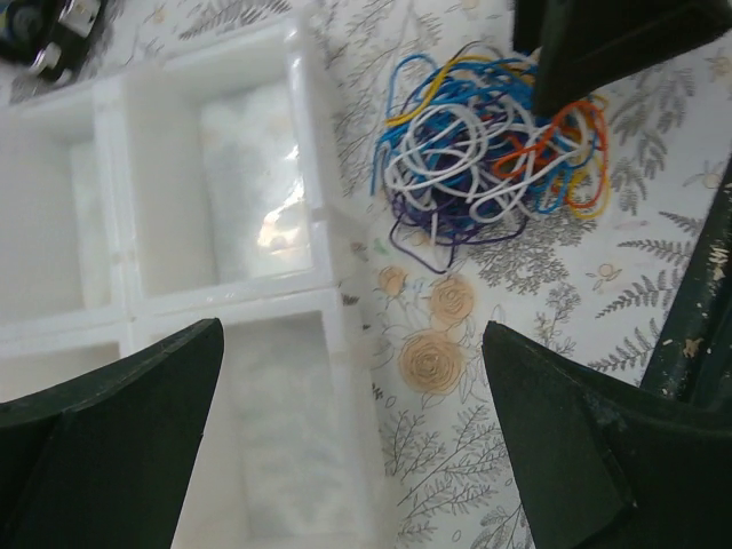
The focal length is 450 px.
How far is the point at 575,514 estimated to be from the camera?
89 mm

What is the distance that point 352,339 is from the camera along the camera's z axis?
224 millimetres

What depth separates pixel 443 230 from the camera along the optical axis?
27.8 cm

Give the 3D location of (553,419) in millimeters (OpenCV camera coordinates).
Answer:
(44, 31, 99)

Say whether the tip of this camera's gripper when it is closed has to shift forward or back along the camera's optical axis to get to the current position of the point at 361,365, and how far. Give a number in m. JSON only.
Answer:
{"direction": "forward", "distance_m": 0.076}

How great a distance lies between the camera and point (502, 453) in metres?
0.268

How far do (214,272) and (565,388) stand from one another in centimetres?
26.7

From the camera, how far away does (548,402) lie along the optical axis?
0.331 feet

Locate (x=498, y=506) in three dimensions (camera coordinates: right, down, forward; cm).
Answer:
(8.5, 13.7, 26.8)

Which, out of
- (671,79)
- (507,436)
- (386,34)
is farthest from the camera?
(386,34)

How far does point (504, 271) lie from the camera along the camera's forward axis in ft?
0.892

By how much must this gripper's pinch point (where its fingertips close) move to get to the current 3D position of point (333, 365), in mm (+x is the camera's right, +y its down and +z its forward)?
(-10, 24, 67)

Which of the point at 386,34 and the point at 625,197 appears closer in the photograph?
the point at 625,197

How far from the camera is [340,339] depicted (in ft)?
0.704

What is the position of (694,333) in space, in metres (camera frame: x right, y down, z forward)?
(0.189, 0.031, 0.247)

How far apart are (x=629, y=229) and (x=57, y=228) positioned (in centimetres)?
39.3

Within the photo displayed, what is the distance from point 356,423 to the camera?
8.36 inches

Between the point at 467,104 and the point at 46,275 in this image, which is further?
the point at 46,275

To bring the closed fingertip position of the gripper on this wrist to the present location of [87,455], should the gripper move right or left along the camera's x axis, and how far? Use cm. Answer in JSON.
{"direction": "left", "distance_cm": 4.5}

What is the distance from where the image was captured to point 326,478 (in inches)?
11.61

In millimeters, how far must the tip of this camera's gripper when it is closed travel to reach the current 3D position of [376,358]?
145

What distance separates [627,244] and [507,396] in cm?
17.8

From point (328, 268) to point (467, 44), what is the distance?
0.179 m

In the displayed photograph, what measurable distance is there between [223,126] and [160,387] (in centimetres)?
26.3

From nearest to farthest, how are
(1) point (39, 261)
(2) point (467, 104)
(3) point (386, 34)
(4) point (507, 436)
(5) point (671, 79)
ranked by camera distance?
(4) point (507, 436)
(2) point (467, 104)
(5) point (671, 79)
(3) point (386, 34)
(1) point (39, 261)

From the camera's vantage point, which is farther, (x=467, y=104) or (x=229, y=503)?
(x=229, y=503)

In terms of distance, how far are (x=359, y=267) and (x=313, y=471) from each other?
0.457 ft
